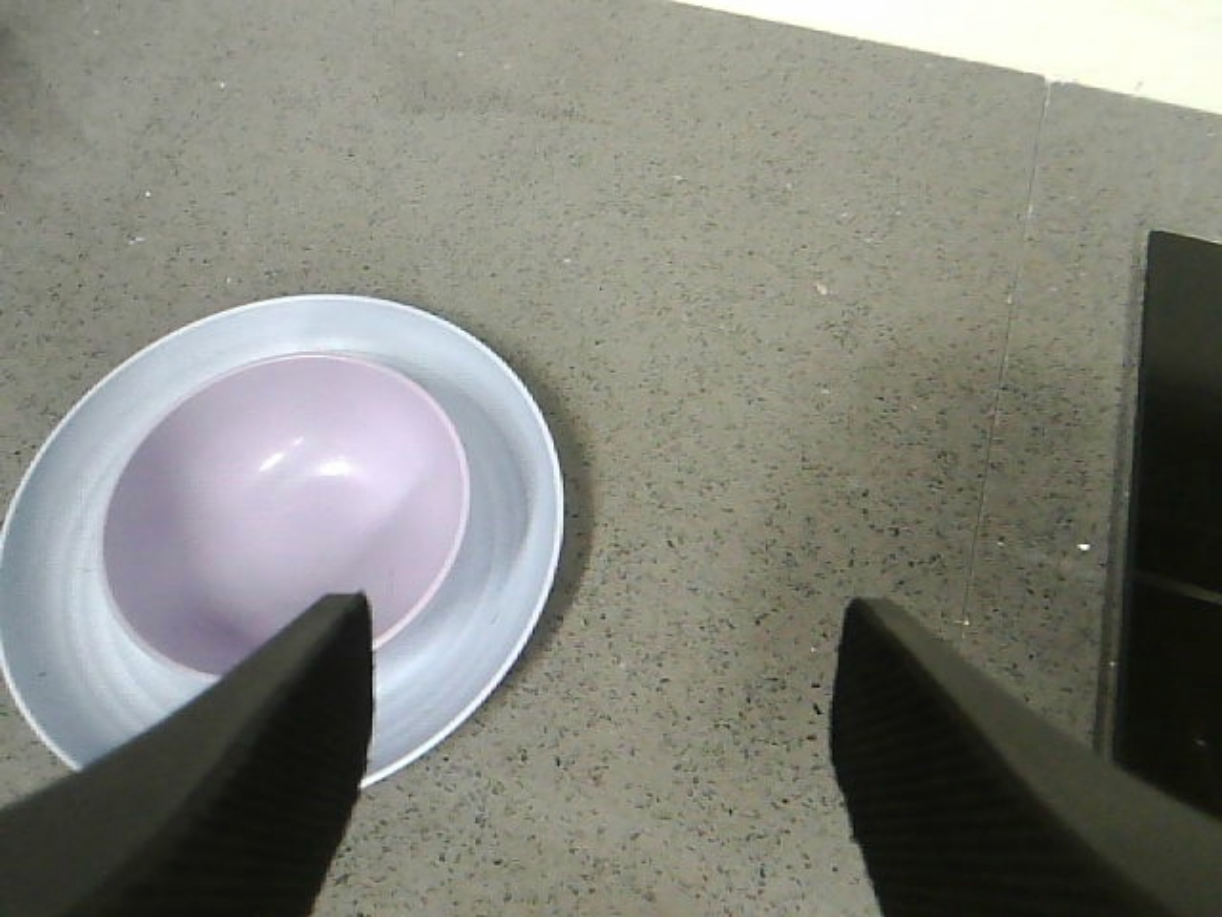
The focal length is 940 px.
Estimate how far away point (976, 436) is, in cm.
42.9
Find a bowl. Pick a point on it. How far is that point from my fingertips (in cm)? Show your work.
Where the fingertips would meet: pixel (610, 662), depth: about 12.0 cm
Bowl: pixel (302, 478), depth: about 40.8 cm
Forward = object depth - fingertip depth = 40.8 - 12.0 = 28.8 cm
Right of the fingertips: about -13.2 cm
Down from the fingertips: about -0.8 cm
Straight-line distance = sqrt(forward^2 + right^2 + down^2) = sqrt(28.8^2 + (-13.2)^2 + (-0.8)^2) = 31.7 cm
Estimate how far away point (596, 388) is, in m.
0.444
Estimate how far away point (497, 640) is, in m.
0.362
